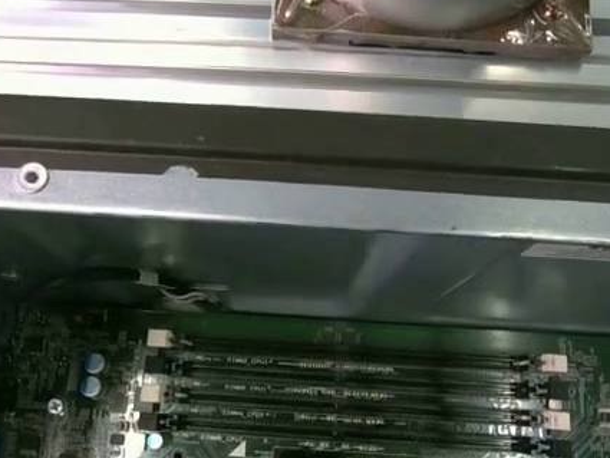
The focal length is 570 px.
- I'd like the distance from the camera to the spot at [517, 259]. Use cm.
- ~14.2 centimetres
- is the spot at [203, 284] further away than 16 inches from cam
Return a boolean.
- False
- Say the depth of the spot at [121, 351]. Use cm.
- ~22.7 centimetres
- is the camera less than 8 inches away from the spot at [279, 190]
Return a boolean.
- True
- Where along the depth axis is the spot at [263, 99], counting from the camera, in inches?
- ~11.2 inches
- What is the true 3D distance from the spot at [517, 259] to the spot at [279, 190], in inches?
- ~3.1 inches
